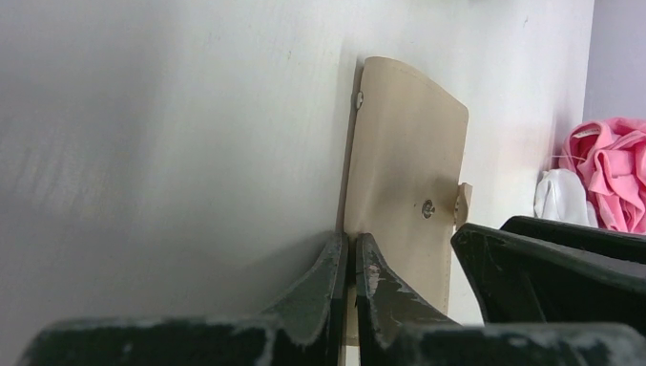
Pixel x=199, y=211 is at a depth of 10.7 centimeters.
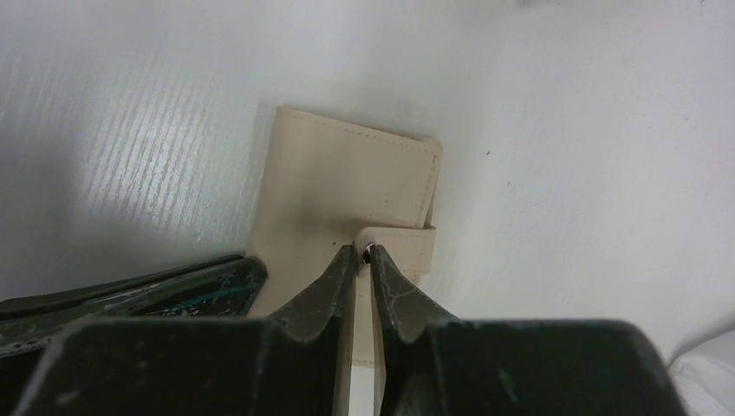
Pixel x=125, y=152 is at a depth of 14.8 centimeters.
